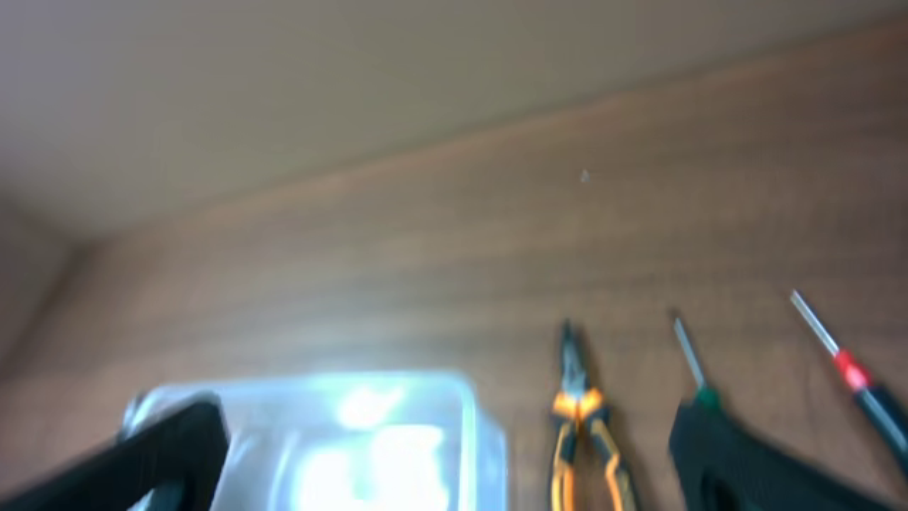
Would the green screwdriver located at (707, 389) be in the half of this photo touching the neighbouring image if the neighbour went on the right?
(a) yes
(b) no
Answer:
a
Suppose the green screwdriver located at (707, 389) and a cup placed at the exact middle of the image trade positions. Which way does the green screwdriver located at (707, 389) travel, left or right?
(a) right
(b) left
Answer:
b
